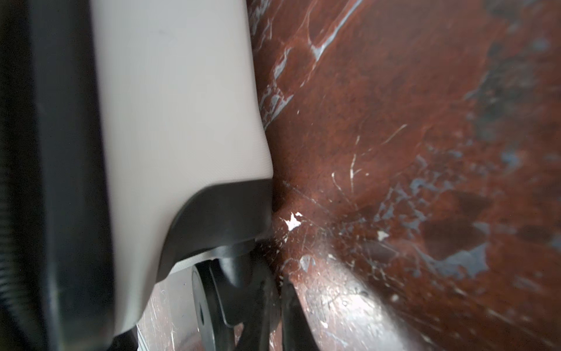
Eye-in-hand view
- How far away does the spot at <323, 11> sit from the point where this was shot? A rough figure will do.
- The camera is 10 cm from the spot at <323, 11>.
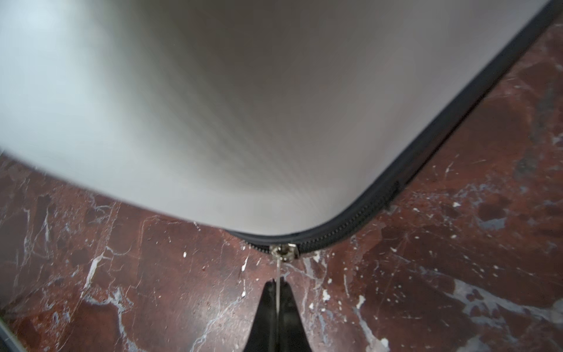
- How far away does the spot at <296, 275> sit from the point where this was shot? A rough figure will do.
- The camera is 19 cm from the spot at <296, 275>.
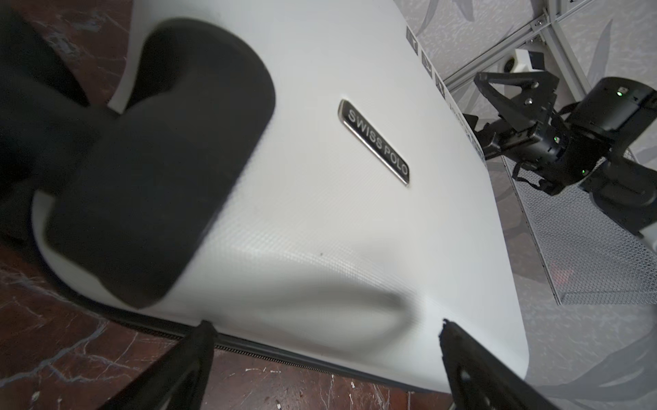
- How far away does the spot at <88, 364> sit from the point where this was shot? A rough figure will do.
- The camera is 17 cm from the spot at <88, 364>.
